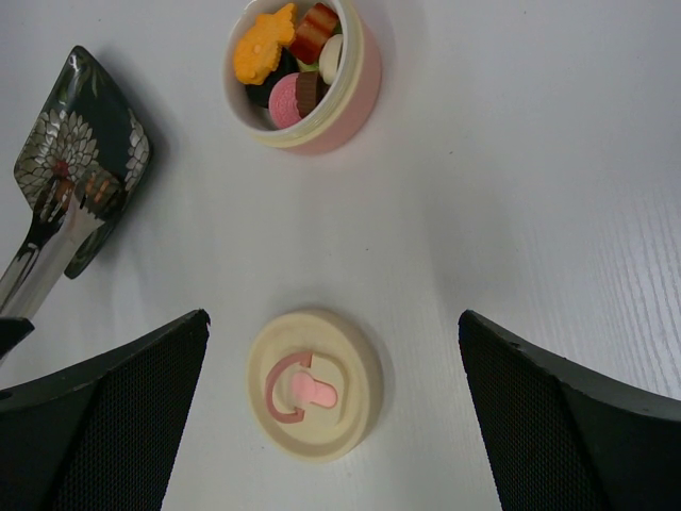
**Could you estimate how far the point at (569, 178) is from the camera?**
25.2 centimetres.

**Please determine whether the point at (377, 367) is closer to the camera than the point at (135, 79). (yes/no)**
Yes.

**What is the distance between the camera and the point at (225, 306)?**
38.0 centimetres.

**How far from the point at (377, 367) is the point at (569, 178)?**
18.0 centimetres.

**how far away is the point at (476, 202) from the camera in this shot**
27.8 centimetres.

**the camera and the point at (283, 359) less than 20 centimetres apart? (yes/no)**
No.

**What's the depth to the point at (633, 114)?**
23.8 centimetres.

